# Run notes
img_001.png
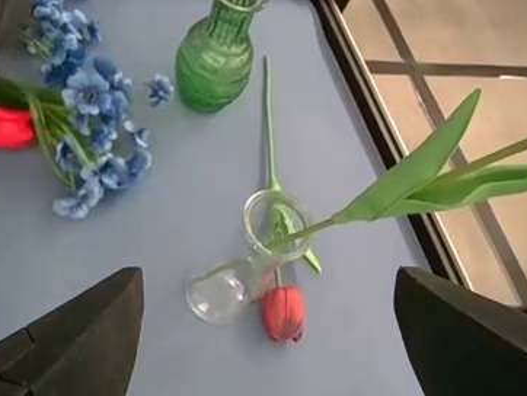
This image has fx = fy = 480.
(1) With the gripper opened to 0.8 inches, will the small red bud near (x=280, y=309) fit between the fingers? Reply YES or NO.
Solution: NO
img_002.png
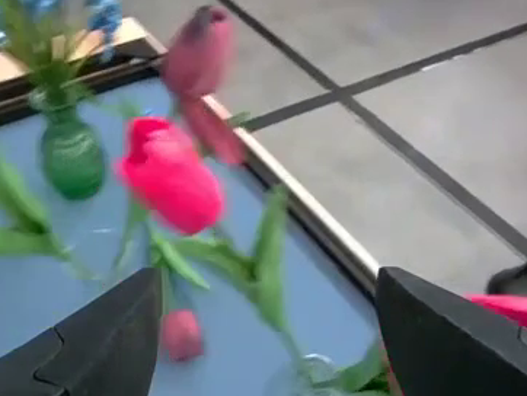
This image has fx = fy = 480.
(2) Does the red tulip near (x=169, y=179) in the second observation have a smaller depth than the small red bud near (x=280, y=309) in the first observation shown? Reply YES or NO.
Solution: YES
